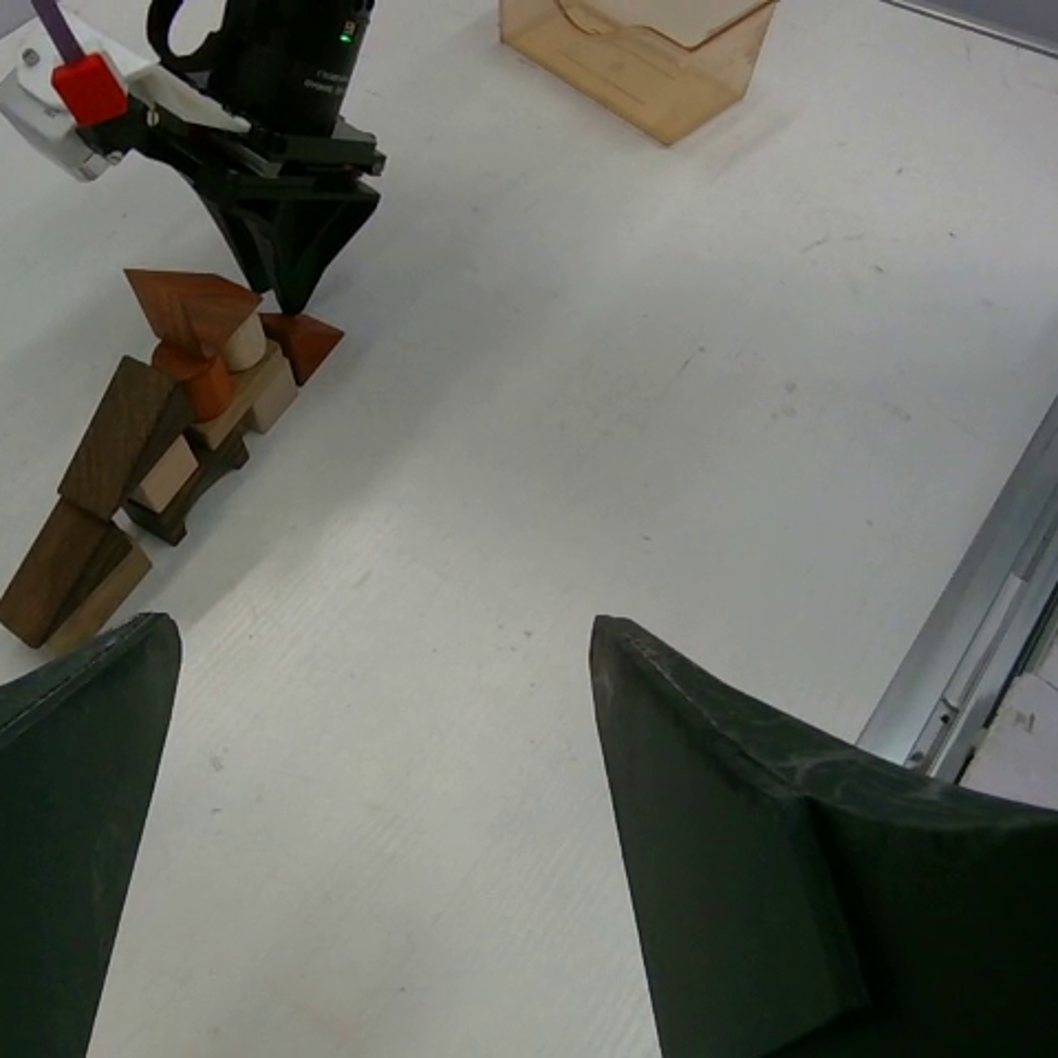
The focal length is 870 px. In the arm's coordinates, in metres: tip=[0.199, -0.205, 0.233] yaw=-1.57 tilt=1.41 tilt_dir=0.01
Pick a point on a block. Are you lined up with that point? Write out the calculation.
Block: pixel (175, 468)
Spot straight below the gripper: (425, 863)
Error right in the image ≈ -0.108 m
Error up in the image ≈ 0.158 m
Image right, in the arm's axes = (cos(yaw), sin(yaw)) = (cos(-1.57), sin(-1.57)) = (0.001, -1.000)
Image up, in the arm's axes = (-sin(yaw), cos(yaw)) = (1.000, 0.001)
Move = error right × image right + error up × image up = -0.108 × (0.001, -1.000) + 0.158 × (1.000, 0.001) = (0.158, 0.108) m
Goal = tip + move = (0.199, -0.205) + (0.158, 0.108) = (0.357, -0.097) m
Distance to move = √(0.158² + 0.108²) = 0.191 m
Lined up (within 0.02 m)? 0.191 ≥ 0.02, so no
